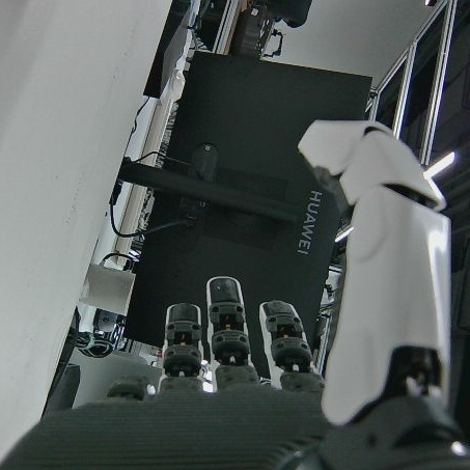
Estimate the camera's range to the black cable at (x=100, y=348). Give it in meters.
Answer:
about 0.76 m
